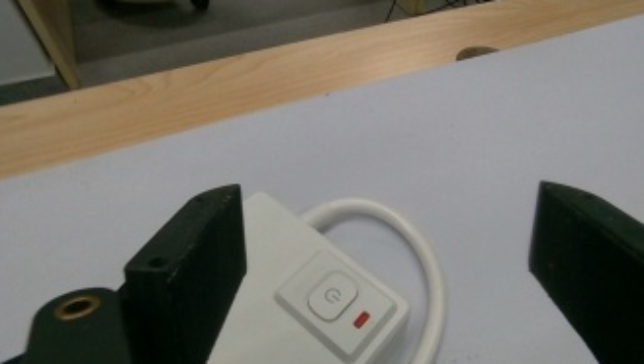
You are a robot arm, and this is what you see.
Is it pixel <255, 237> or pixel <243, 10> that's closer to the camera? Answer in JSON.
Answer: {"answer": "pixel <255, 237>"}
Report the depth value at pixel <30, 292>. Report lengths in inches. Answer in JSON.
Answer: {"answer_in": 7.4}
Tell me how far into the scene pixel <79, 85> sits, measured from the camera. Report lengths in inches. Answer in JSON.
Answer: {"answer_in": 51.9}
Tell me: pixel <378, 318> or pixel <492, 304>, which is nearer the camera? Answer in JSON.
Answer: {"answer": "pixel <378, 318>"}
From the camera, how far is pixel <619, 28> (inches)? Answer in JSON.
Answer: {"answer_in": 12.9}
